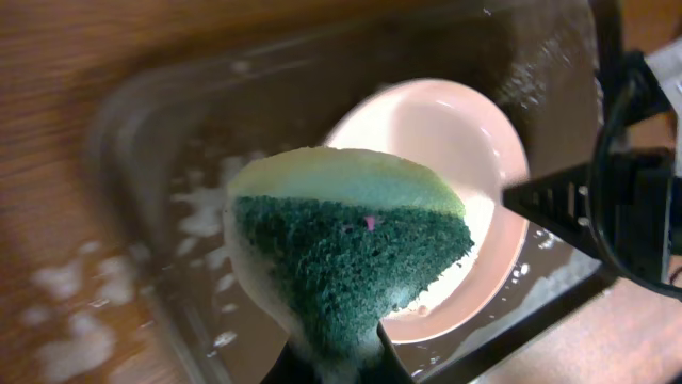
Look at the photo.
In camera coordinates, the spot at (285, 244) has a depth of 2.9 in.
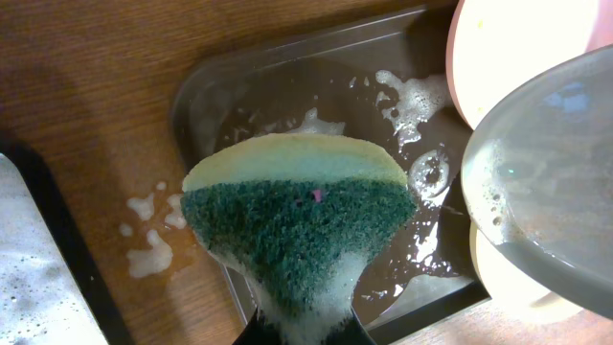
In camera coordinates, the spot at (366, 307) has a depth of 12.3 in.
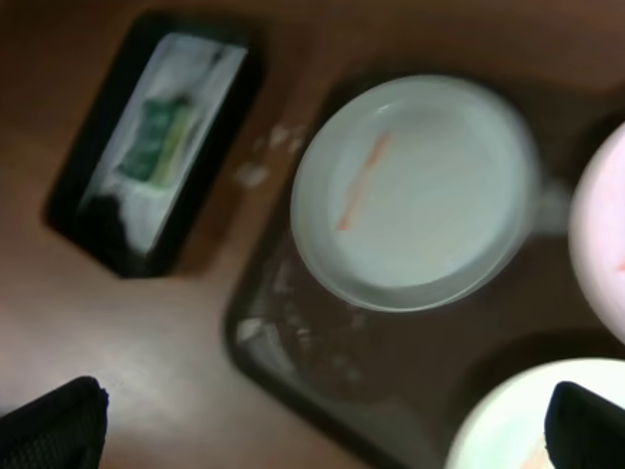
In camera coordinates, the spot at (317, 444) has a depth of 14.0 in.
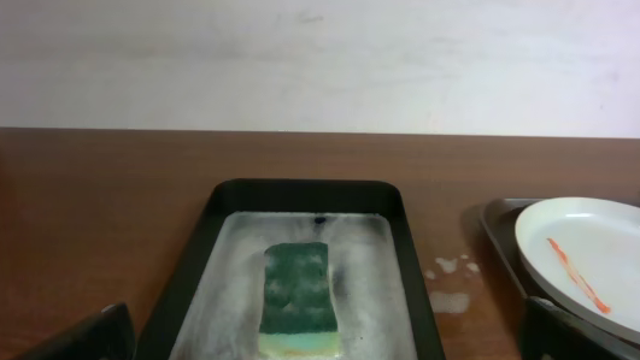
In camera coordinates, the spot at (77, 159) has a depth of 21.5 in.
